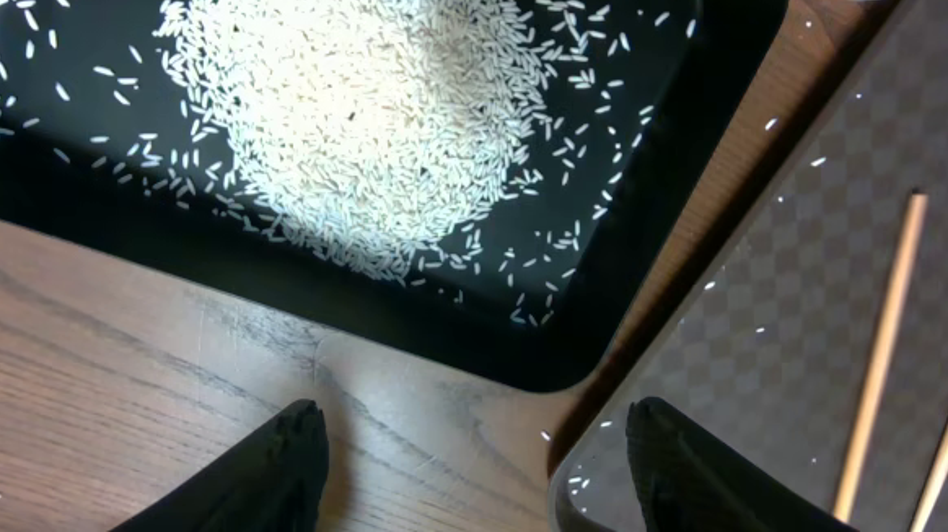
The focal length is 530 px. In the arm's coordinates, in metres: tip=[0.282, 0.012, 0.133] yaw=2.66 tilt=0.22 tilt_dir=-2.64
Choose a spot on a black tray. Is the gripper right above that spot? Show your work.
Black tray: at (10, 181)
Where the gripper would land: (432, 227)
Offset right in the picture ≈ -0.161 m
Offset up in the picture ≈ 0.023 m
Picture right, in the arm's axes = (cos(yaw), sin(yaw)) = (cos(2.66), sin(2.66)) = (-0.886, 0.463)
Picture up, in the arm's axes = (-sin(yaw), cos(yaw)) = (-0.463, -0.886)
Move = offset right × picture right + offset up × picture up = -0.161 × (-0.886, 0.463) + 0.023 × (-0.463, -0.886) = (0.132, -0.095) m
New position = tip + move = (0.282, 0.012) + (0.132, -0.095) = (0.414, -0.083) m
Length of the move = √(0.132² + (-0.095)²) = 0.163 m
Lined up (within 0.02 m)? 0.163 ≥ 0.02, so no
